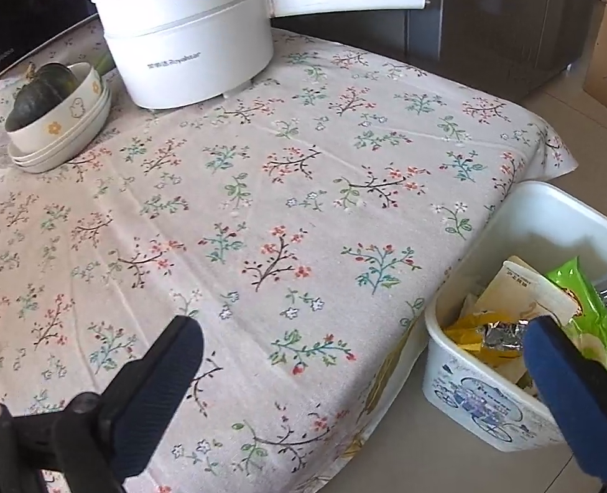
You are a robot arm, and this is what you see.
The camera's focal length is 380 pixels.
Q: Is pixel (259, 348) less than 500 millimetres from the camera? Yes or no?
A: yes
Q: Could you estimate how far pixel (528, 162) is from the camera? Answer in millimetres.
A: ~321 millimetres
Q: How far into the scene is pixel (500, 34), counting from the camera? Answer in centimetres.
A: ~55.9 centimetres
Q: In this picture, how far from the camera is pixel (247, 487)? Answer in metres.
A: ~0.205 metres
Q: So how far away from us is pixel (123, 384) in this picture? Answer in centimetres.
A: ~8.0 centimetres
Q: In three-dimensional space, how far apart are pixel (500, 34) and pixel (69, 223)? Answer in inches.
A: ~29.3 inches
